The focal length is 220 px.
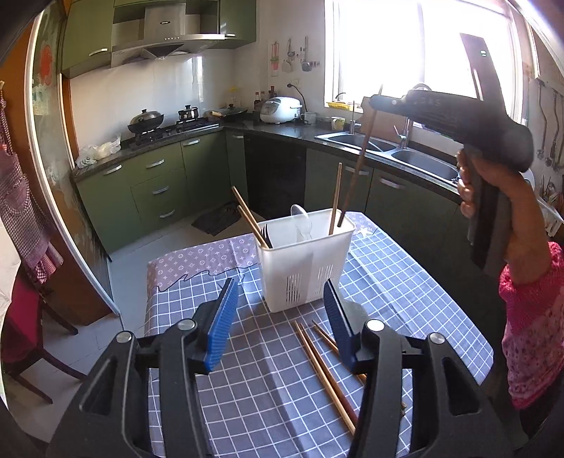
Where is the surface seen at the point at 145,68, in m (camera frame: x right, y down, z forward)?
(-1.224, -1.471, 1.251)

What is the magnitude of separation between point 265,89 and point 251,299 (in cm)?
196.6

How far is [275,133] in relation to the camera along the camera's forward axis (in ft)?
4.06

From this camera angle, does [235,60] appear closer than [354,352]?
No

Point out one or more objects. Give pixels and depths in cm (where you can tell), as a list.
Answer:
- double sink (395, 149): 101.1 cm
- pink sleeve (532, 317)
- dark brown chopstick (355, 175)
- red chair (21, 335)
- white plastic utensil holder (306, 260): 30.5 cm
- clear spoon (302, 220)

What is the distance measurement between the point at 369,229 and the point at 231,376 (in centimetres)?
49.4

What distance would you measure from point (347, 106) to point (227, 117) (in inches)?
41.59

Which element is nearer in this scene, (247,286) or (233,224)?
(247,286)

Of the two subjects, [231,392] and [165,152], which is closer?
[231,392]

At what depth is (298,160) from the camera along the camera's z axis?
1196 mm

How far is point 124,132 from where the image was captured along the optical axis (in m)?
1.44

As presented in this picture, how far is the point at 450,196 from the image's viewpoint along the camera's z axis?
24.87 inches

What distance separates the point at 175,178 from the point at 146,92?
3.082ft

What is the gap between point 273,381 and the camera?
0.875ft

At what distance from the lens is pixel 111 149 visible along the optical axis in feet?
4.03

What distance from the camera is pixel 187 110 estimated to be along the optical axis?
5.066 feet

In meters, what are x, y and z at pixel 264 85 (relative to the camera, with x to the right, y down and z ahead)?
(-0.150, -1.367, 1.705)

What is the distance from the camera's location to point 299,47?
131.5cm
